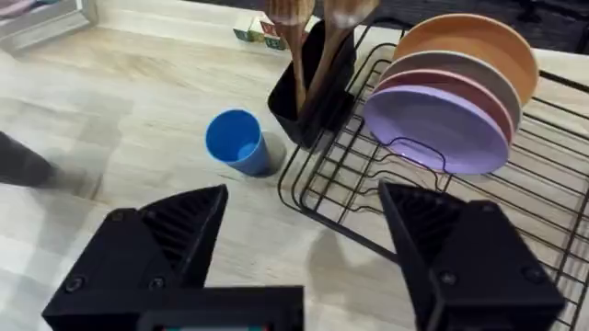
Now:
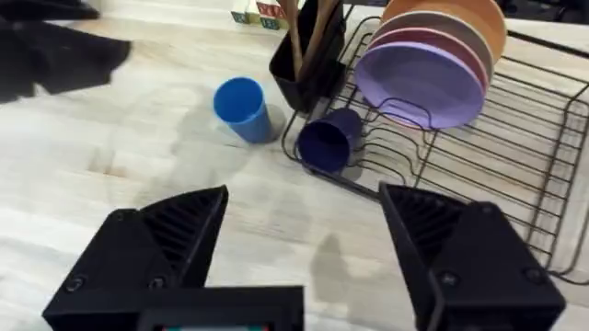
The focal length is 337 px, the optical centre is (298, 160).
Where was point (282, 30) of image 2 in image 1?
[288, 52]
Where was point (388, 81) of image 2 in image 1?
[399, 119]
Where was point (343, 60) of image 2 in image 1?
[352, 89]
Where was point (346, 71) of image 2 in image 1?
[354, 101]
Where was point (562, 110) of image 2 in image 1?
out of view
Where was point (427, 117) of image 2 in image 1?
[441, 160]
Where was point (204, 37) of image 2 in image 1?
[204, 54]
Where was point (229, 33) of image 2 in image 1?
[231, 51]
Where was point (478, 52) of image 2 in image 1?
[501, 98]
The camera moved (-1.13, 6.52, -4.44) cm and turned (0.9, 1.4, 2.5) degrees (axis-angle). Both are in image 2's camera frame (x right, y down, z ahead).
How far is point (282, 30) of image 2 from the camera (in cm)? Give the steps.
In image 1: (288, 52)
Lens distortion: small
With the camera's turn undone = (288, 52) rotated by (-0.9, -1.4, -2.5) degrees = (275, 58)
Parallax in y = 58 - 30 = 28 px
Pixels from centre = 58 - 160 = -102 px
Depth = (focal length × move down - pixels from centre × move ahead) / parallax = (337 × 6.52 - (-102) × (-4.44)) / 28 = (2197.24 - 452.88) / 28 = 1744.36 / 28 = 62.3 cm
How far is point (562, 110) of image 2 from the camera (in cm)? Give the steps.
In image 1: out of view, so can't triangulate
Estimated depth ≈ 52.4 cm
